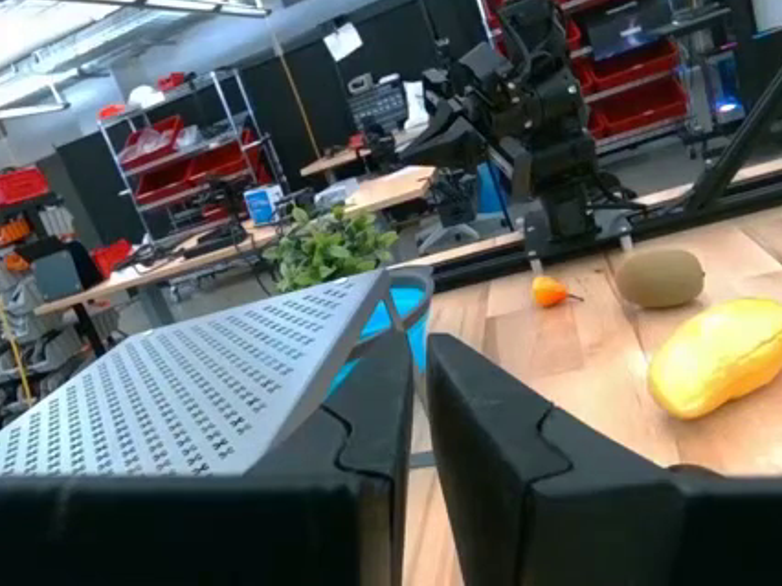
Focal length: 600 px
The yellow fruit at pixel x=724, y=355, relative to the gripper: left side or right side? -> right
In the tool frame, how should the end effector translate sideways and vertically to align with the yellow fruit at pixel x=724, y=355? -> right 8.6 inches, down 5.1 inches
